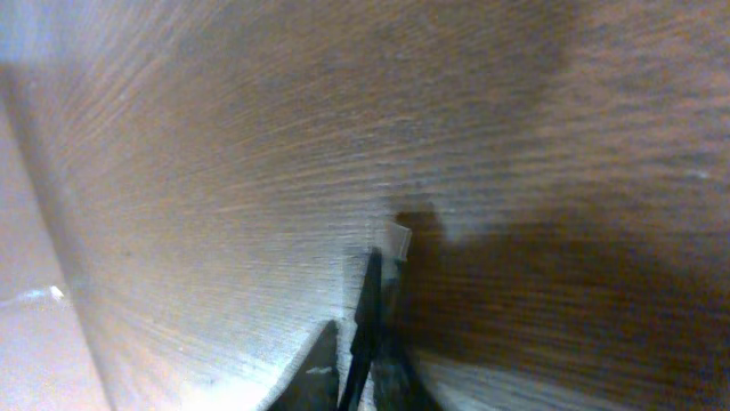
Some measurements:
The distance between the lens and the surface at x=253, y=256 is 6 inches.
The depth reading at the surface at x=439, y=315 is 3 inches.
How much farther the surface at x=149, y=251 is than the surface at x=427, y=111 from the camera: 6 inches.
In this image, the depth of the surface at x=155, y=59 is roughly 6 inches.
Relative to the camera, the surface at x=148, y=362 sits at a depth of 13 inches.
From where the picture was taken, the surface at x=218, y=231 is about 6 inches away.
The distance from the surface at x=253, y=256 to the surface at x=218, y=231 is 1 inch.
